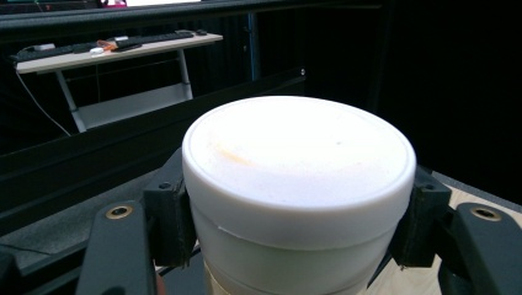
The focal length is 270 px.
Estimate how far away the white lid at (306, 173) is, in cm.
6.6
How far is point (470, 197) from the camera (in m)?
0.457
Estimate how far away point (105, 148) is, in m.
0.245
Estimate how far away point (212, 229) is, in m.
0.066
